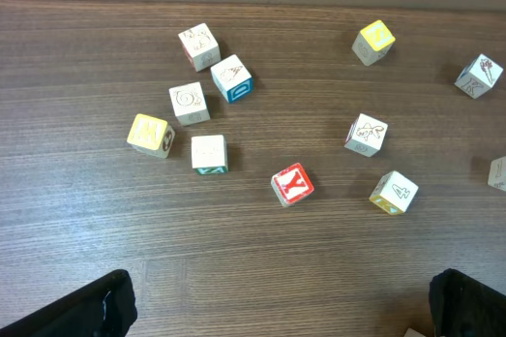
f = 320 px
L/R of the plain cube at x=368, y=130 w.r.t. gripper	Right
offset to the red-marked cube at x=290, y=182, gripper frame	0.003 meters right, 0.062 meters down, 0.188 meters forward
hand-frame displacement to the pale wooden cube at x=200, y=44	0.088 meters left, 0.052 meters up, 0.269 meters forward
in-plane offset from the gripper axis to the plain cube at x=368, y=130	0.079 meters right, 0.025 meters down
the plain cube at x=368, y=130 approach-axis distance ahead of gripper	0.228 meters
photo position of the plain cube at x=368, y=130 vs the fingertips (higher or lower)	Higher
